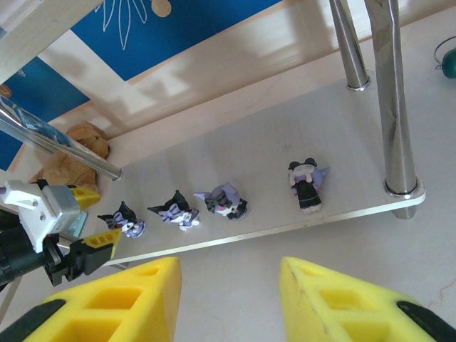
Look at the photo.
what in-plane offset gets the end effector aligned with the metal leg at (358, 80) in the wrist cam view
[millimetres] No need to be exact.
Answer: right by 165 millimetres, up by 16 millimetres
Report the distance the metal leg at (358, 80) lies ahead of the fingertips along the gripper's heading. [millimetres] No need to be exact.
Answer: 305 millimetres
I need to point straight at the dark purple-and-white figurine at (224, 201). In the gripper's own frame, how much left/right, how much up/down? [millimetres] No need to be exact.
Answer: left by 6 millimetres, down by 104 millimetres
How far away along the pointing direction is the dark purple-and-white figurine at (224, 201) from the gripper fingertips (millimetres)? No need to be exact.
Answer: 204 millimetres
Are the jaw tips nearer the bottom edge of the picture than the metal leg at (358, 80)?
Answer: yes
